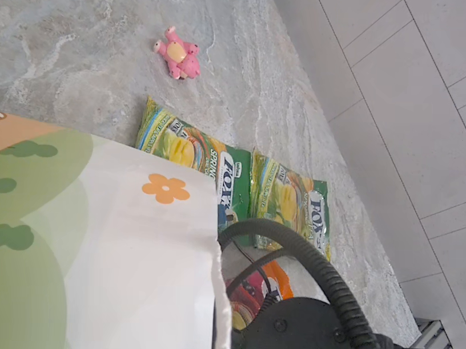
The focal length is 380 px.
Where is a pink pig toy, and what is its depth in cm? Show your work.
Position in the image: (180, 53)
Opposite edges: (165, 43), (199, 74)
Size in the image = √((199 - 165)² + (74 - 43)²) = 46 px
True size ≈ 5.8 cm
Depth = focal length × true size / size in the image = 380 × 5.8 / 46 = 47.9 cm
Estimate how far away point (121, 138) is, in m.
0.442
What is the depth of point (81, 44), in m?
0.450
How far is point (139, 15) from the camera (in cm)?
51.6
